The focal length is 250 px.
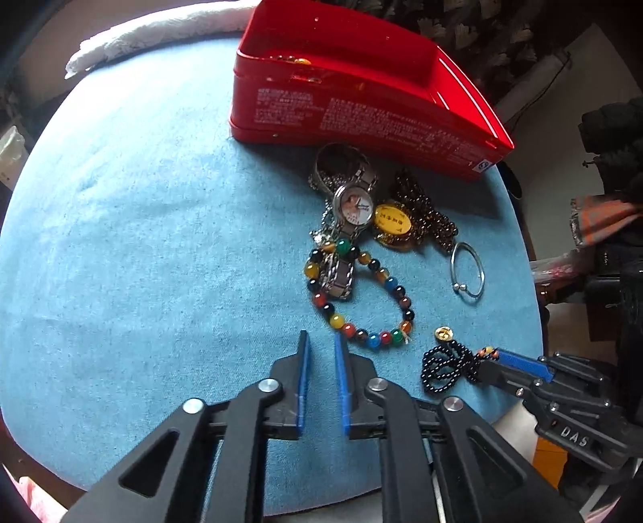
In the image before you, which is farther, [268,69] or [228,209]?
[228,209]

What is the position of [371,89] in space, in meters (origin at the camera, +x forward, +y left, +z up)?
(0.114, -0.029, 0.109)

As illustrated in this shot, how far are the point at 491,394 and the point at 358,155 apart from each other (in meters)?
0.22

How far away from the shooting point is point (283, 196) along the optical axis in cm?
14.7

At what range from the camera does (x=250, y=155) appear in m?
0.15

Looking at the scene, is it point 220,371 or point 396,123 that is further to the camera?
point 396,123

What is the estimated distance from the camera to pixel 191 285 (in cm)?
11.8

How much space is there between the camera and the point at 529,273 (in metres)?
0.21

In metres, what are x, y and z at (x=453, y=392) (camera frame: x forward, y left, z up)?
(0.143, -0.094, -0.084)

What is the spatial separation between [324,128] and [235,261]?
0.343 ft

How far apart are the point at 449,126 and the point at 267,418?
0.671 ft

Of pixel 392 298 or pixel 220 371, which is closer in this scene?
pixel 220 371

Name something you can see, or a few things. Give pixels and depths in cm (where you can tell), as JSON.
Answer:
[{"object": "colourful bead bracelet", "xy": [391, 284]}, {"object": "brown bead chain", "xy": [434, 220]}, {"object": "open red tin", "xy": [361, 117], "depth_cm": 13.7}, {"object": "white towel", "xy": [160, 35]}, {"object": "blue cushion", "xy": [140, 240], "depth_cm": 11.4}, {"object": "silver watch", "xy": [354, 208], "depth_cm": 14.5}]

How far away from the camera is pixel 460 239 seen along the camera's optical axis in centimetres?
18.4

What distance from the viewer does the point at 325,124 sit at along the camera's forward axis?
0.465 feet

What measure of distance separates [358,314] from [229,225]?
9.0 centimetres

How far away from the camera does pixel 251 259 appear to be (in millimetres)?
131

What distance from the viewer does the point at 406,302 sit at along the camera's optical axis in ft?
0.48
